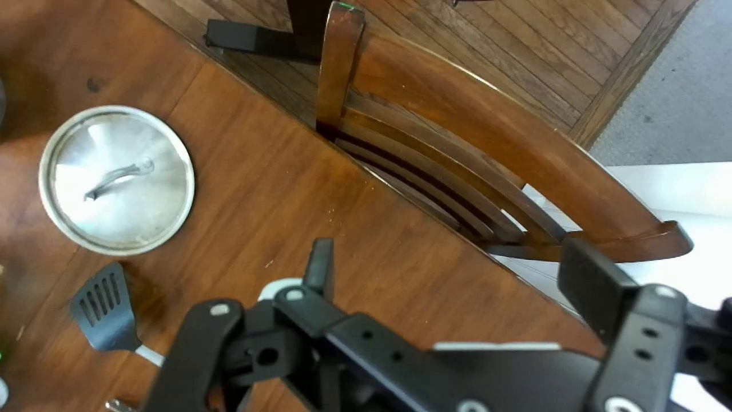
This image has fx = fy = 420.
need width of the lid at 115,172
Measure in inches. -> roughly 7.5 inches
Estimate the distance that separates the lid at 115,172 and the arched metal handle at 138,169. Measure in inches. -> roughly 1.1 inches
